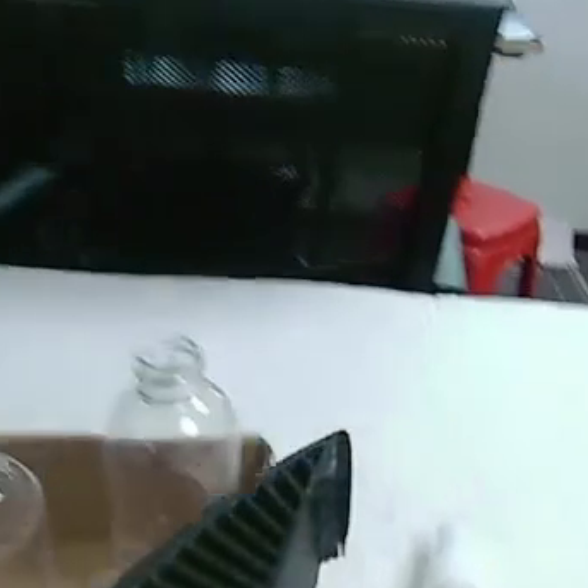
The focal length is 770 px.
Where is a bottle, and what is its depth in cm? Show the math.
Position in the image: (174, 432)
Opposite edges: (106, 457), (241, 445)
Size in the image = sqrt((241 - 106)^2 + (457 - 445)^2) = 136 px
Physical size: about 4.3 cm
Depth = focal length * physical size / size in the image = 770 * 4.3 / 136 = 24.3 cm
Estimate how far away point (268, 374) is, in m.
0.420
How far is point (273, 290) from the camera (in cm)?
49.5
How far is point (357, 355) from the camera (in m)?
0.446
